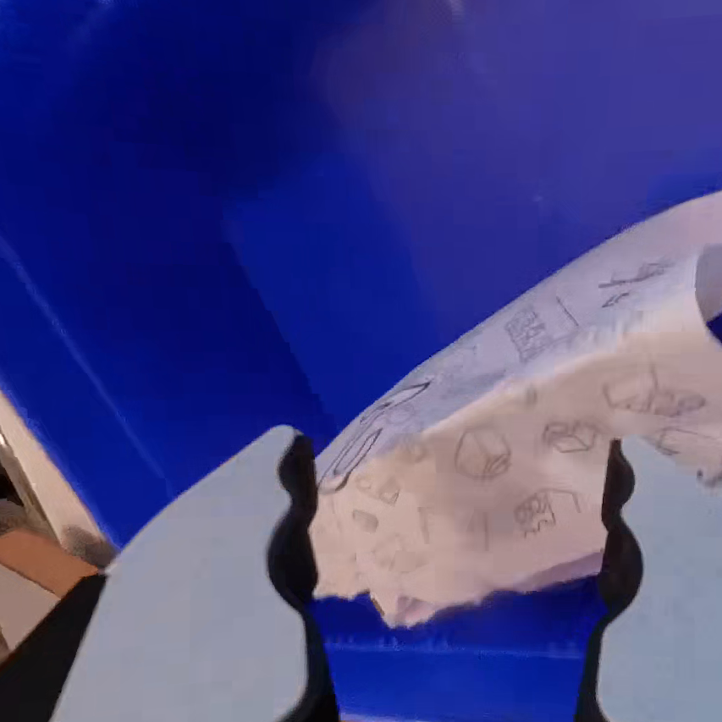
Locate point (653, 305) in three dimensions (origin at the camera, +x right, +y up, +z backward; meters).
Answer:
(0.054, 0.010, -0.122)

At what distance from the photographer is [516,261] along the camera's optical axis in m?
0.216

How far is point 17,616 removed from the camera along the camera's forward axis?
515 mm

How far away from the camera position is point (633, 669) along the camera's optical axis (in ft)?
0.223

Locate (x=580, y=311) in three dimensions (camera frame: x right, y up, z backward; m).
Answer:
(0.052, 0.011, -0.156)

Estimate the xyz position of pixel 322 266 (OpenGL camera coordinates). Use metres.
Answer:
(-0.011, 0.032, -0.270)

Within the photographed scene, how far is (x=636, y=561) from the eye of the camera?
0.086 meters

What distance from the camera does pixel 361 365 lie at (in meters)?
0.278

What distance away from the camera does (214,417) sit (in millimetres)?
273

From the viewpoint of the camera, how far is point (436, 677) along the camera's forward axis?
184mm

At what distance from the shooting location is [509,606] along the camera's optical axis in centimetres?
19.1

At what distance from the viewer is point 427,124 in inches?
8.56
